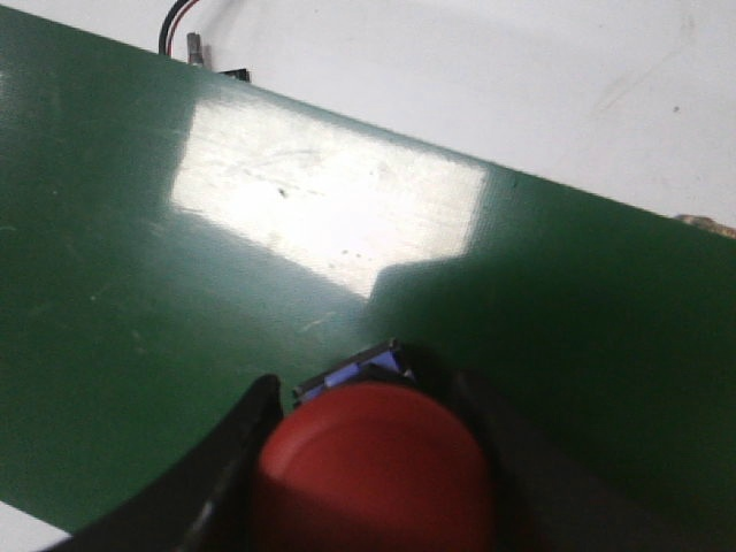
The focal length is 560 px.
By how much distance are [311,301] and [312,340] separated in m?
0.011

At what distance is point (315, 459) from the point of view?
0.261 feet

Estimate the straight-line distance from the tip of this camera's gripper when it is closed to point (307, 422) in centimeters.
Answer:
3.5

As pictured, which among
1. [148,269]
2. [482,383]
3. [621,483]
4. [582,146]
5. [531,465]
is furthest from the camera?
[582,146]

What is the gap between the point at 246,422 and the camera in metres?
0.091

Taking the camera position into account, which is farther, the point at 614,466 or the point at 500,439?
the point at 614,466

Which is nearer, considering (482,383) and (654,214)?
(482,383)

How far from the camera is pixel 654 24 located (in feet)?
0.746

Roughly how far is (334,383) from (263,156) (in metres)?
0.082

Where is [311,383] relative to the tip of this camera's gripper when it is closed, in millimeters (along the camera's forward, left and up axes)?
(13, 15, 4)

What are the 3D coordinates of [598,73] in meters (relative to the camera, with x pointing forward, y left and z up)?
(0.229, -0.094, 0.076)

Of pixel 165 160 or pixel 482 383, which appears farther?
pixel 165 160

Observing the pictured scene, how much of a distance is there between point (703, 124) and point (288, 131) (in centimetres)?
16.4

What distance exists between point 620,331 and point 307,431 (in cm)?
10.6

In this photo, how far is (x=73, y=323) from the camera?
0.574ft

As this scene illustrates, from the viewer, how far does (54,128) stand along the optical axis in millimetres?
179

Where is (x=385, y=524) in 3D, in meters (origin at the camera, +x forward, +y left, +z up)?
(0.075, -0.003, -0.034)

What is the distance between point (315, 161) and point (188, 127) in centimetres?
4.1

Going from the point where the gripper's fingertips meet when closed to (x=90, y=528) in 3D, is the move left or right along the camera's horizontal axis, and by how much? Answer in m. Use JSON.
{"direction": "left", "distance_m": 0.034}

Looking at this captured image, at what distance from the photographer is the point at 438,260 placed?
162 millimetres

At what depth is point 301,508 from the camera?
0.077 metres

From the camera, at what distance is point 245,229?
169 mm

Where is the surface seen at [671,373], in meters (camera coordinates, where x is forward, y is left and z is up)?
(0.152, -0.082, -0.029)

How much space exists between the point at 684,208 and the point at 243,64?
0.190 metres

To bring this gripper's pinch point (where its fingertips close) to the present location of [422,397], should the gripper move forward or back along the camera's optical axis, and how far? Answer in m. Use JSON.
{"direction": "back", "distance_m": 0.028}

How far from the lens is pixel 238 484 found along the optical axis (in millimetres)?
78

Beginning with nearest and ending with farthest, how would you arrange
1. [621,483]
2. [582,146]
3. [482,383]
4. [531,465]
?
1. [531,465]
2. [482,383]
3. [621,483]
4. [582,146]
